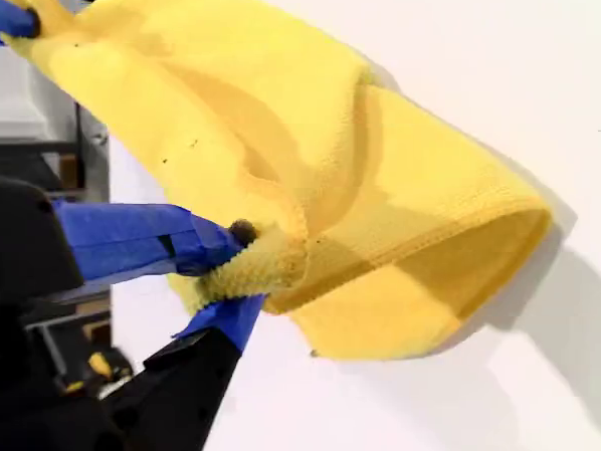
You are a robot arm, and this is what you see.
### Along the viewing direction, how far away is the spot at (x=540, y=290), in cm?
19.3

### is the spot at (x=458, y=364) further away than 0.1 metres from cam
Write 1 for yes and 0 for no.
1

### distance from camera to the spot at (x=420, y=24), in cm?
21.8

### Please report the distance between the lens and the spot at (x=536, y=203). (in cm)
17.2

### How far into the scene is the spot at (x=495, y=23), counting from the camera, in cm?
19.0

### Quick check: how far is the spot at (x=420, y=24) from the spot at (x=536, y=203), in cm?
10.5

